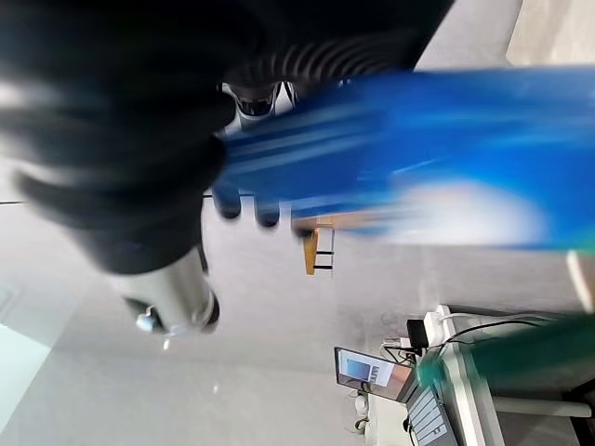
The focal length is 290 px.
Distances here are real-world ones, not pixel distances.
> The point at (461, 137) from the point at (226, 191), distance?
Around 83 mm
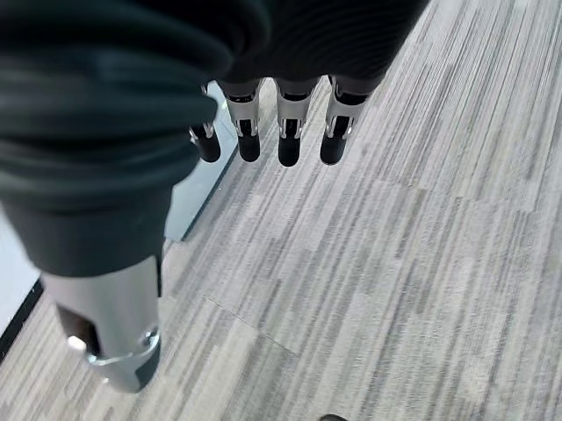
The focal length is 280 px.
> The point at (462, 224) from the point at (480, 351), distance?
Around 221 mm
